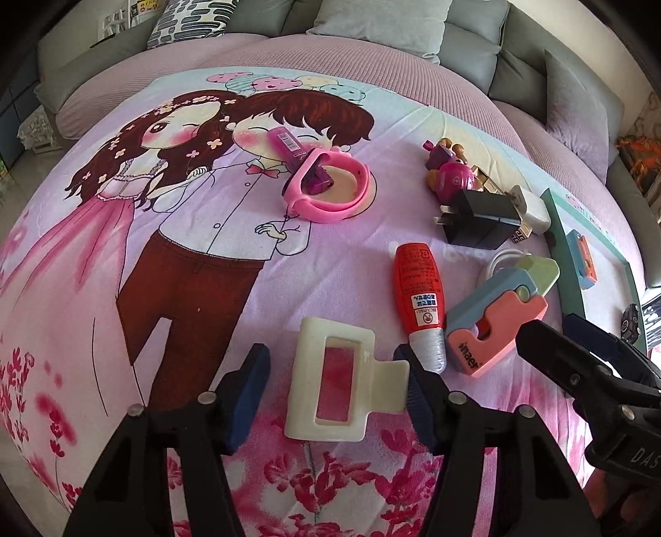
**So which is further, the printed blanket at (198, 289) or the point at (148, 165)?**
The point at (148, 165) is the more distant one.

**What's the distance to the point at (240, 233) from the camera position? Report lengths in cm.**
It's roughly 14.7cm from the lens.

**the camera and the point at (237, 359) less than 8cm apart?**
no

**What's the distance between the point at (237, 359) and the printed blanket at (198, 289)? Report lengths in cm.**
4.5cm

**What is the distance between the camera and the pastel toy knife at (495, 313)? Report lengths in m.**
Its depth is about 0.118m.

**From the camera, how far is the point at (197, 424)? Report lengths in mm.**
Roughly 62mm.

